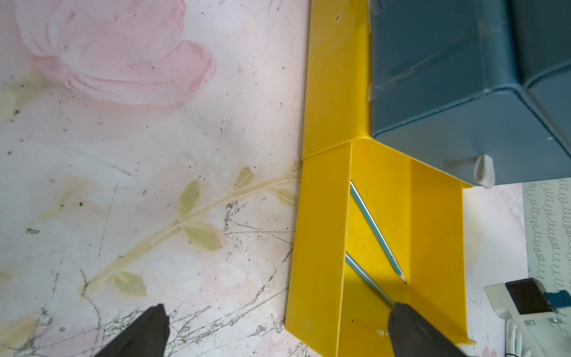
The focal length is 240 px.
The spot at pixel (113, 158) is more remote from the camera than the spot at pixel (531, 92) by 0.035 meters.
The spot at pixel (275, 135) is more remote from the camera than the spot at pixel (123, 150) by 0.070 meters.
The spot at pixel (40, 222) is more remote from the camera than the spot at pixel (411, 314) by 0.037 meters.
